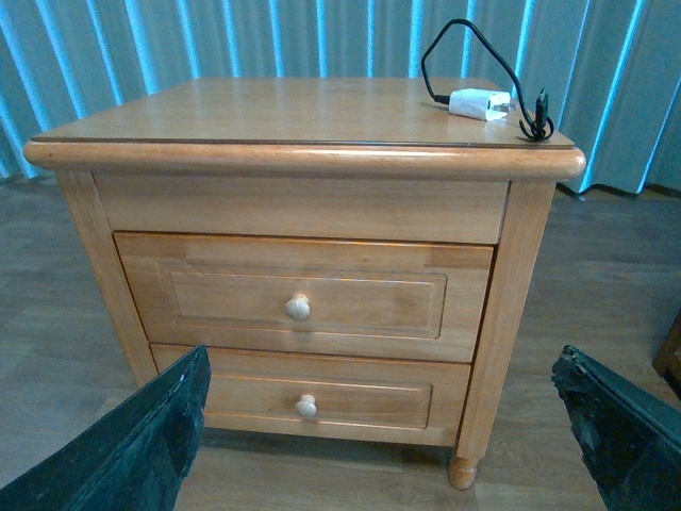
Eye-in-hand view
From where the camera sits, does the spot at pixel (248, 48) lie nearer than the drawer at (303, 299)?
No
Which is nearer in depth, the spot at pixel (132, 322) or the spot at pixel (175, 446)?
The spot at pixel (175, 446)
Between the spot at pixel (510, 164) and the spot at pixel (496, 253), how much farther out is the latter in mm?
54 mm
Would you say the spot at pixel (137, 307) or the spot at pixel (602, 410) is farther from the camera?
The spot at pixel (137, 307)
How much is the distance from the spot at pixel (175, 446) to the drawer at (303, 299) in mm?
346 mm
